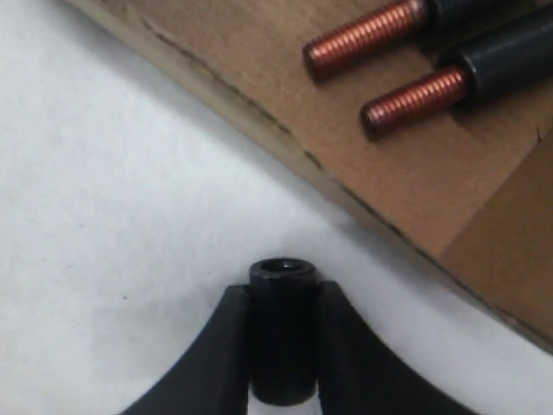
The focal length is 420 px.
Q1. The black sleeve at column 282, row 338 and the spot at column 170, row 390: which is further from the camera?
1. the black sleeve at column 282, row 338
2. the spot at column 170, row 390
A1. 1

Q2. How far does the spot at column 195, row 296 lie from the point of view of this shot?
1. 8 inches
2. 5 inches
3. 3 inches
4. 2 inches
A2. 2

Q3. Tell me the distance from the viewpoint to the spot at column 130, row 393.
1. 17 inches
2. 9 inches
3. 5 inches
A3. 3

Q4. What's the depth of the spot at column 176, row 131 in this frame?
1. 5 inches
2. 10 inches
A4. 1

